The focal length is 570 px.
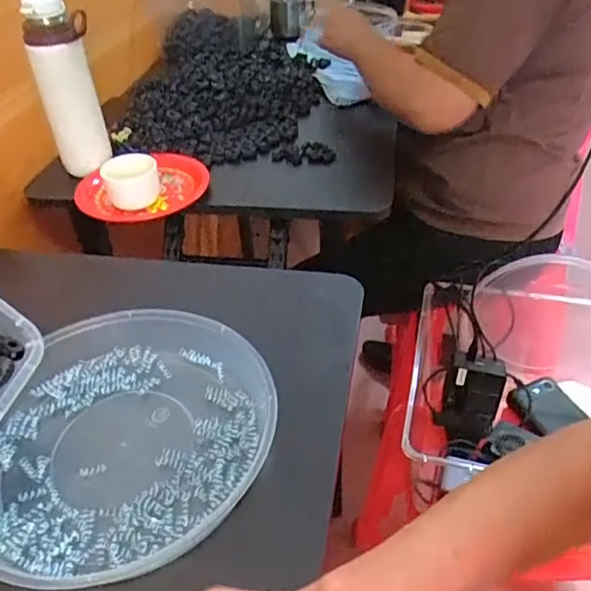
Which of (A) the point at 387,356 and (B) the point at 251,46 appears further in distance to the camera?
(A) the point at 387,356

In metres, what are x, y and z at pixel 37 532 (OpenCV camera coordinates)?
(-0.174, 0.160, 0.385)

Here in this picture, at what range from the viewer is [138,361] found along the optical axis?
1.658 feet

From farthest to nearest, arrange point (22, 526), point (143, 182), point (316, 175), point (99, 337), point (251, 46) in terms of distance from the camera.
point (251, 46) > point (316, 175) > point (143, 182) > point (99, 337) > point (22, 526)

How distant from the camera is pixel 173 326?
1.672 feet

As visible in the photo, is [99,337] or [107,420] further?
[99,337]

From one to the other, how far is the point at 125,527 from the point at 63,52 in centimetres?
56.2

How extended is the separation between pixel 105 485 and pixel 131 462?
24 mm

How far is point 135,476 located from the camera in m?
0.417

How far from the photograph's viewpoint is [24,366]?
0.430 meters

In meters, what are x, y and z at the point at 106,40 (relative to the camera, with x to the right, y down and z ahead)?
(-0.378, -0.510, 1.140)

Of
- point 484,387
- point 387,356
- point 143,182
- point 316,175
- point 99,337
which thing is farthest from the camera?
point 387,356

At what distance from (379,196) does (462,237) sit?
16.2cm

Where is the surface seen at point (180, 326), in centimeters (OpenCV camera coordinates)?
(-10.3, 2.8, 50.8)

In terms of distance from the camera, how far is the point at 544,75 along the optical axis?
2.621 ft

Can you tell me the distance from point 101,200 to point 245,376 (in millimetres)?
377

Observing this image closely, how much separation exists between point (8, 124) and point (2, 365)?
17.35 inches

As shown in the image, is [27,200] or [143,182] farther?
[27,200]

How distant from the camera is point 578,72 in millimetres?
826

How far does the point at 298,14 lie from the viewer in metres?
1.223

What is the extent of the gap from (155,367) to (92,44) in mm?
913

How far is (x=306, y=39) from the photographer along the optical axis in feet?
3.818

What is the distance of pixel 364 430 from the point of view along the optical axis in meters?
1.393
